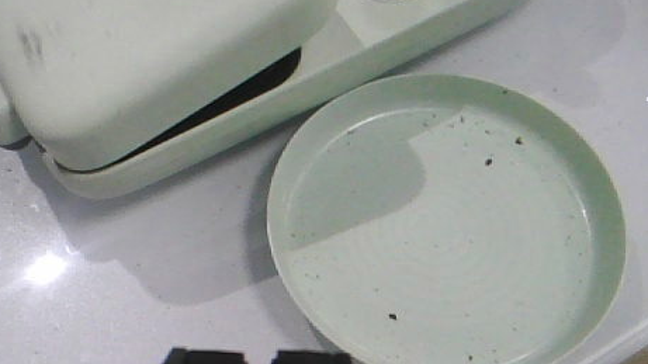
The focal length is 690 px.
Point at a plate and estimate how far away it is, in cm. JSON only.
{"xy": [446, 225], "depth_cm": 37.7}
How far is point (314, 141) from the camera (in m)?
0.40
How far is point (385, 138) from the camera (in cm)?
40.3
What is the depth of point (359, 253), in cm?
37.3
